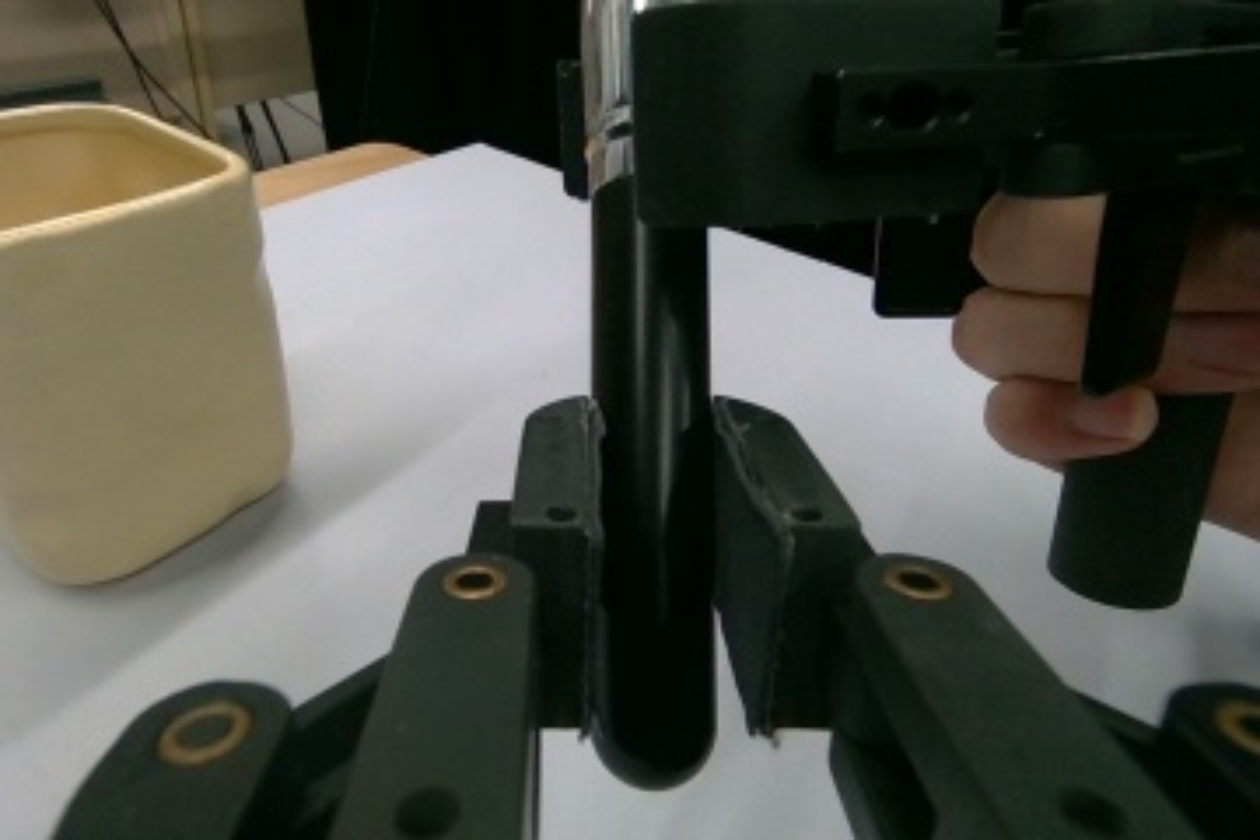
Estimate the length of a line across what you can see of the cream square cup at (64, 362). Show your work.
Actual span ≈ 13.4 cm
Endpoints: (22, 109), (101, 579)
Apparent span = √((101 − 22)² + (579 − 109)²) = 477 px
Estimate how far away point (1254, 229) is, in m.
0.118
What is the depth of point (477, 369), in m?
0.333
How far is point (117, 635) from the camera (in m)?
0.209
